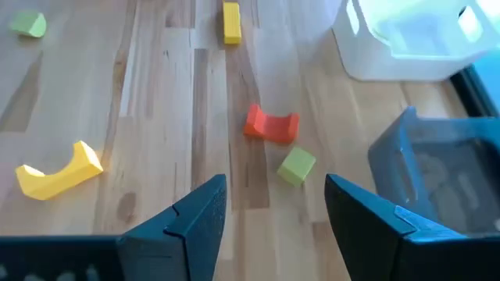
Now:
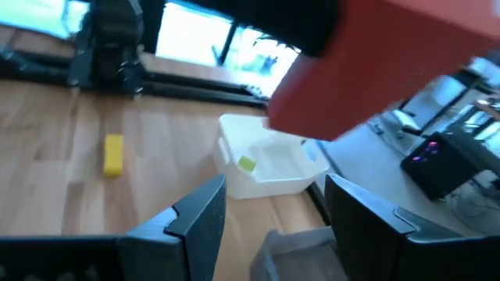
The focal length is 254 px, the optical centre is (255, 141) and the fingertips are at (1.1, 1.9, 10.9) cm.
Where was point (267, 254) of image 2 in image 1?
[401, 132]
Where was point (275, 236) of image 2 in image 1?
[411, 116]
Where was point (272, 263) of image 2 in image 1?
[406, 142]
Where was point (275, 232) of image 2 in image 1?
[412, 111]
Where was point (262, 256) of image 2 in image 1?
[393, 135]
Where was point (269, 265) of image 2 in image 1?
[401, 144]
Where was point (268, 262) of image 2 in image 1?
[401, 141]
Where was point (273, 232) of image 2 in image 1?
[410, 111]
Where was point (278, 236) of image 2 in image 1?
[414, 119]
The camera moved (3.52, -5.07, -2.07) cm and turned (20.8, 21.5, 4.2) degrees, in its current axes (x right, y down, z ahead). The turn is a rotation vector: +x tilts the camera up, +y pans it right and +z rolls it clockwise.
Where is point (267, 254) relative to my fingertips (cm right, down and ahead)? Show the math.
In image 1: (401, 132)
Lens distortion: small
With the camera's turn undone = (401, 132) rotated by (-20.8, -21.5, -4.2) degrees = (298, 217)
Shift in y = 217 - 254 = -37 px
Pixels from centre = 217 - 141 = 76 px
Depth = (focal length * move down - pixels from centre * move ahead) / shift = (254 * (-5.07) - 76 * (-2.07)) / (-37) = (-1287.78 - (-157.32)) / (-37) = -1130.46 / (-37) = 30.6 cm
Right of the camera = (x - centre x) * depth / focal length = (267 - 255) * 30.6 / 254 = 1.4 cm
Down from the camera = (y - centre y) * depth / focal length = (254 - 141) * 30.6 / 254 = 13.6 cm
From the fingertips = (right, down, depth) - fingertips = (1.4, 13.6, 30.6) - (1.1, 1.9, 10.9) = (0.3, 11.7, 19.7) cm
If I closed now, would that point be between the fingertips? no
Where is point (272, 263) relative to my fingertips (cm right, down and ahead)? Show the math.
In image 1: (406, 142)
Lens distortion: small
With the camera's turn undone = (406, 142) rotated by (-20.8, -21.5, -4.2) degrees = (304, 226)
Shift in y = 226 - 263 = -37 px
Pixels from centre = 226 - 141 = 85 px
Depth = (focal length * move down - pixels from centre * move ahead) / shift = (254 * (-5.07) - 85 * (-2.07)) / (-37) = (-1287.78 - (-175.95)) / (-37) = -1111.83 / (-37) = 30.0 cm
Right of the camera ~ 2.0 cm
Down from the camera ~ 14.6 cm
From the fingertips = (right, down, depth) - fingertips = (2.0, 14.6, 30.0) - (1.1, 1.9, 10.9) = (0.9, 12.7, 19.1) cm
If I closed now, would that point be between the fingertips? no
